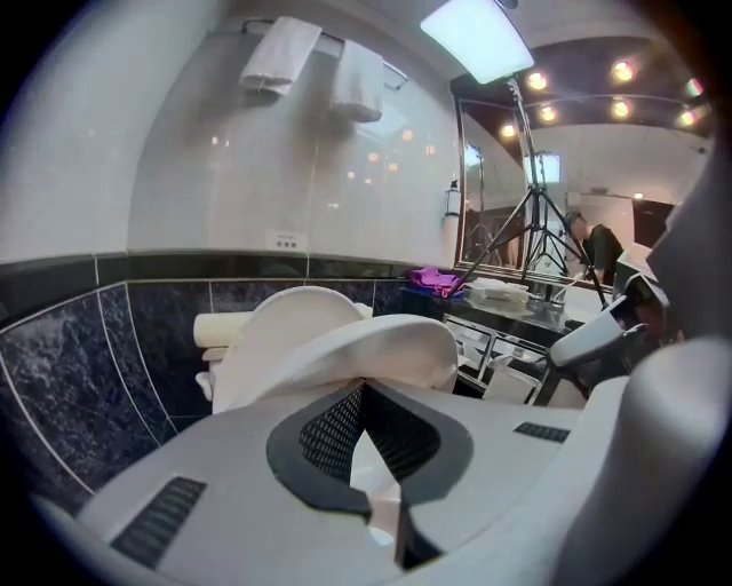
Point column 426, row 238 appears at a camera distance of 65.5 centimetres.
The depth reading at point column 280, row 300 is 24.8 centimetres.
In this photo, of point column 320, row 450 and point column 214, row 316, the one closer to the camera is point column 320, row 450.
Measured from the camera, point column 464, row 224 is 76.2 centimetres away.
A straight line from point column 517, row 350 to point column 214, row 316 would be 68.2 centimetres long.
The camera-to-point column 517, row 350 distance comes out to 31.2 centimetres.
